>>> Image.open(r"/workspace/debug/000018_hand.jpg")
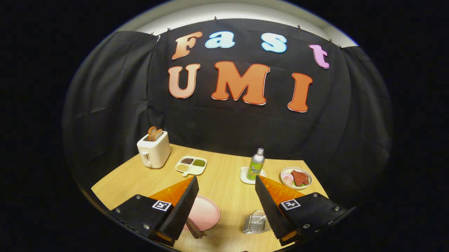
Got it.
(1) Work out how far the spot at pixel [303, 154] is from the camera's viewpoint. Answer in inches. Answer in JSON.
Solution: {"answer_in": 28.9}
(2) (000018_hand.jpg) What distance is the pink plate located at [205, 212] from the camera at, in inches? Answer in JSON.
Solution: {"answer_in": 11.4}
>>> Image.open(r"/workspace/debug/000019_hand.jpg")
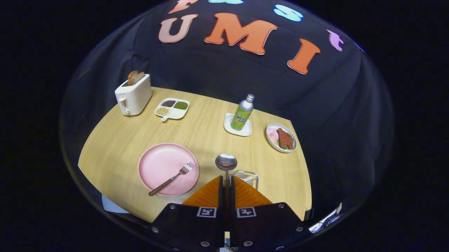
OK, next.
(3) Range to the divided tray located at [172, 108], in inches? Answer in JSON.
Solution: {"answer_in": 19.2}
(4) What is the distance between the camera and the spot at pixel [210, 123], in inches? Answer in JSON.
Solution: {"answer_in": 19.6}
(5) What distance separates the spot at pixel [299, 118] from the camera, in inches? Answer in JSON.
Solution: {"answer_in": 30.7}
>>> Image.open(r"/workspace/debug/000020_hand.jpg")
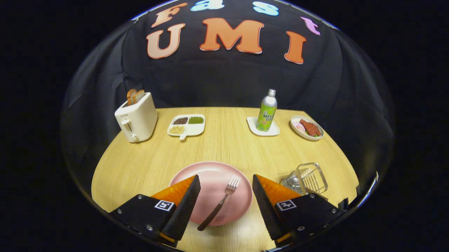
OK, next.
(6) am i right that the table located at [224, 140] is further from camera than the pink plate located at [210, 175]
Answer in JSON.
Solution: {"answer": true}
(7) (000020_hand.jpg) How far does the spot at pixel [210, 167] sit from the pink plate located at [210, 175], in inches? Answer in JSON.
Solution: {"answer_in": 1.0}
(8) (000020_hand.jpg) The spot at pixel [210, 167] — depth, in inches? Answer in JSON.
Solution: {"answer_in": 11.3}
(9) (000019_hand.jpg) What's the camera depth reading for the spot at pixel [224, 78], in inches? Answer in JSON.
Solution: {"answer_in": 24.4}
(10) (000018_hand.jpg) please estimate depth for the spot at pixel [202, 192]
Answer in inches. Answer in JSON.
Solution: {"answer_in": 15.5}
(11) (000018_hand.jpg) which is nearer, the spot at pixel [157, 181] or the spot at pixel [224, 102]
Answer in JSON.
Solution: {"answer": "spot at pixel [157, 181]"}
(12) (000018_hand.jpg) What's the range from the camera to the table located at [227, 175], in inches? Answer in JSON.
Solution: {"answer_in": 20.4}
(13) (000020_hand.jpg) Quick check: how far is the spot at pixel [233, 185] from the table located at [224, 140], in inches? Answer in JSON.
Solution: {"answer_in": 7.6}
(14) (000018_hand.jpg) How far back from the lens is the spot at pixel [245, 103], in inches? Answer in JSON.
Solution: {"answer_in": 26.6}
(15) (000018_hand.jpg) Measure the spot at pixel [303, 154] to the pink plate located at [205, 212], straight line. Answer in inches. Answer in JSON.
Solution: {"answer_in": 31.7}
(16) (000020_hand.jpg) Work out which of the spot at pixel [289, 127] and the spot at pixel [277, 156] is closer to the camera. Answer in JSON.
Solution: {"answer": "spot at pixel [277, 156]"}
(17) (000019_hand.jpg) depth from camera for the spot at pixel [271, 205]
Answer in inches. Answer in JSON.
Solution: {"answer_in": 2.5}
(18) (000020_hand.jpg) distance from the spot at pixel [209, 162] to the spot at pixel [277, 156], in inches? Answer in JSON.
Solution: {"answer_in": 8.6}
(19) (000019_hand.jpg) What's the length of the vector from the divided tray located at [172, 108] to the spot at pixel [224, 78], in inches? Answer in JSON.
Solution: {"answer_in": 14.2}
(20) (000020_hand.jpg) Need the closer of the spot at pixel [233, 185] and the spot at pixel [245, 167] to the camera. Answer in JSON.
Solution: {"answer": "spot at pixel [233, 185]"}
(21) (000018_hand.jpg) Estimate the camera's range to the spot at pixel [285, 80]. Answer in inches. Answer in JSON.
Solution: {"answer_in": 22.6}
